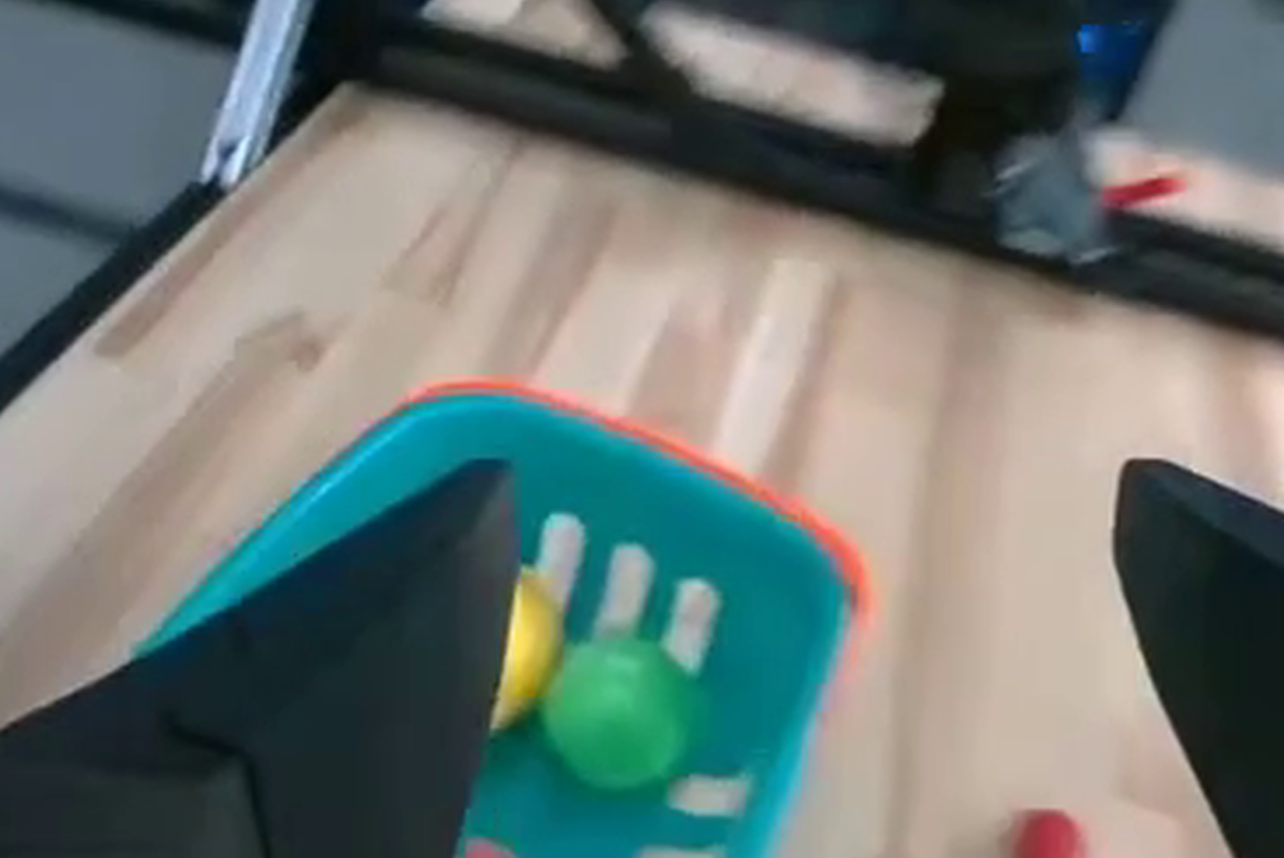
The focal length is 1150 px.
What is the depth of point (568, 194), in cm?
63.0
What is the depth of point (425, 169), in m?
0.626
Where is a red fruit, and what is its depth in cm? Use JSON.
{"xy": [1044, 842], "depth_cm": 38.1}
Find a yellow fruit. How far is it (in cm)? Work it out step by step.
Location: (540, 632)
Edge pixels: (522, 713), (543, 589)
Size in pixels = √((543 − 522)² + (713 − 589)²) = 126 px
Actual size ≈ 4.1 cm
Distance from the camera = focal length × actual size / size in pixels = 1150 × 4.1 / 126 = 37.4 cm
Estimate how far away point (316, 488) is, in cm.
33.2
